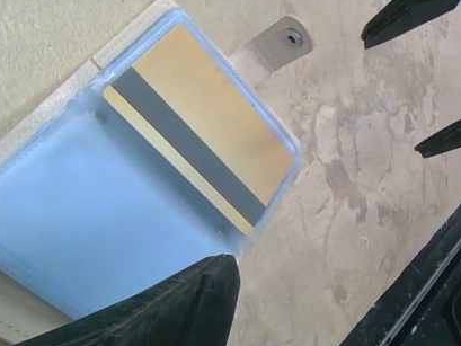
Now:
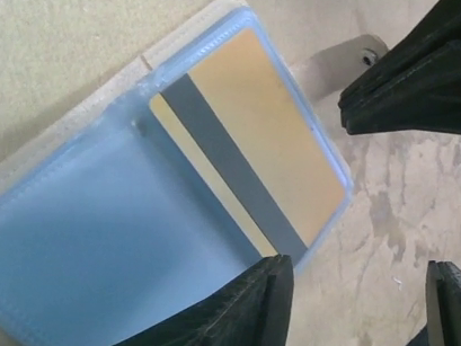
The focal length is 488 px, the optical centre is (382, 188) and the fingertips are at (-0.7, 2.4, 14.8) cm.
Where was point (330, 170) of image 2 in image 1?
[277, 140]
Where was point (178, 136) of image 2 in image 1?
[134, 121]
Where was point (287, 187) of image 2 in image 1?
[240, 157]
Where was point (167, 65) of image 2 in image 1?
[114, 63]
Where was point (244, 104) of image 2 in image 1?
[187, 89]
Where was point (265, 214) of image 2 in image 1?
[224, 182]
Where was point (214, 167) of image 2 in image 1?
[170, 144]
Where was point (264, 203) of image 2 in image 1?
[221, 173]
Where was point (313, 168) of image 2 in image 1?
[261, 139]
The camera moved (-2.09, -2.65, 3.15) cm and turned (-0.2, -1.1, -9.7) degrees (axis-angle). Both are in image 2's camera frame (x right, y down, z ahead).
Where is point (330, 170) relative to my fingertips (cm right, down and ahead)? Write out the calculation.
Same point in image 1: (277, 140)
Lens distortion: small
With the camera's turn undone = (277, 140) rotated by (0.2, 1.1, 9.7) degrees = (296, 122)
Parallax in y = 122 - 170 = -48 px
Pixels from centre = 122 - 188 = -66 px
Depth = (focal length × move down - pixels from centre × move ahead) / parallax = (488 × (-2.65) - (-66) × 3.15) / (-48) = (-1293.2 - (-207.9)) / (-48) = -1085.3 / (-48) = 22.6 cm
Right of the camera = (x - centre x) × depth / focal length = (330 - 382) × 22.6 / 488 = -2.4 cm
Down from the camera = (y - centre y) × depth / focal length = (170 - 188) × 22.6 / 488 = -0.8 cm
Offset = (right, down, depth) - fingertips = (-2.4, -0.8, 22.6) - (-0.7, 2.4, 14.8) = (-1.7, -3.2, 7.8) cm
Would closing now pinch that exact spot? no
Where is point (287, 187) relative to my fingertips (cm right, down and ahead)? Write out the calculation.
Same point in image 1: (240, 157)
Lens distortion: small
With the camera's turn undone = (240, 157) rotated by (0.2, 1.1, 9.7) degrees = (257, 133)
Parallax in y = 133 - 187 = -54 px
Pixels from centre = 133 - 188 = -55 px
Depth = (focal length × move down - pixels from centre × move ahead) / parallax = (488 × (-2.65) - (-55) × 3.15) / (-54) = (-1293.2 - (-173.25)) / (-54) = -1119.95 / (-54) = 20.7 cm
Right of the camera = (x - centre x) × depth / focal length = (287 - 382) × 20.7 / 488 = -4.0 cm
Down from the camera = (y - centre y) × depth / focal length = (187 - 188) × 20.7 / 488 = 0.0 cm
Offset = (right, down, depth) - fingertips = (-4.0, 0.0, 20.7) - (-0.7, 2.4, 14.8) = (-3.3, -2.4, 5.9) cm
Would closing now pinch that exact spot? no
